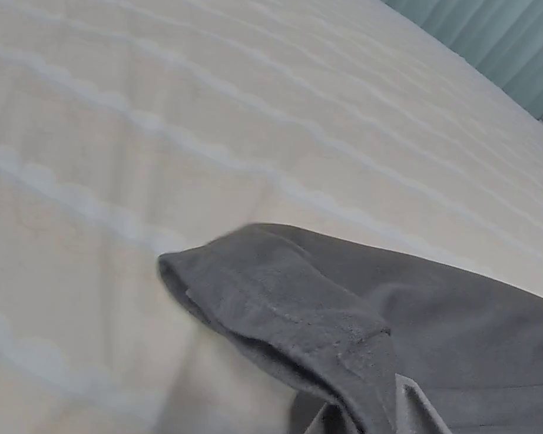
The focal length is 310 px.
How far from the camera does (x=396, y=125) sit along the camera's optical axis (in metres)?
0.340

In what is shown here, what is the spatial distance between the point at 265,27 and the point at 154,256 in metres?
0.341

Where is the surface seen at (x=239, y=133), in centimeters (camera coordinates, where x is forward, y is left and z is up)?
(23.5, 2.6, 6.2)

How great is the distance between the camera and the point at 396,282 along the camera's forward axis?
0.567 ft

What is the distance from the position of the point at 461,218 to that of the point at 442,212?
0.092 ft

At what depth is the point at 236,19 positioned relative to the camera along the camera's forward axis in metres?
0.359

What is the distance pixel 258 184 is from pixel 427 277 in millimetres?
131

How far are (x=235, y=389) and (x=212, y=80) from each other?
9.32 inches

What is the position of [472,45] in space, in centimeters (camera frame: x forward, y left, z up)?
(118.5, -93.4, 89.9)

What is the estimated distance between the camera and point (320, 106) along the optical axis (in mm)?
298

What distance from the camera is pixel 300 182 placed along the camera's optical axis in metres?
0.225

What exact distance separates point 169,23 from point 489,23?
5.101 ft

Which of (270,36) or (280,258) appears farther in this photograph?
(270,36)

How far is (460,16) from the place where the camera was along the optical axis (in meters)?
1.120

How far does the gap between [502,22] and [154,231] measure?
172.1 cm

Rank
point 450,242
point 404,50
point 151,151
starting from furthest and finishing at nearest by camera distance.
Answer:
point 404,50, point 450,242, point 151,151

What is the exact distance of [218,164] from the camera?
210mm

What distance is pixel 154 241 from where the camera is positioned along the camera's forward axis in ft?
0.541

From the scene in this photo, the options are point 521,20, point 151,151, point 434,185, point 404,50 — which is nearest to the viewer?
point 151,151

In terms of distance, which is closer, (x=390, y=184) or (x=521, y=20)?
(x=390, y=184)

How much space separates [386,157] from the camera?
286 millimetres

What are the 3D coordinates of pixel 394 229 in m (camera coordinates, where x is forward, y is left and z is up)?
(0.228, -0.095, -0.010)

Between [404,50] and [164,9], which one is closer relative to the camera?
[164,9]
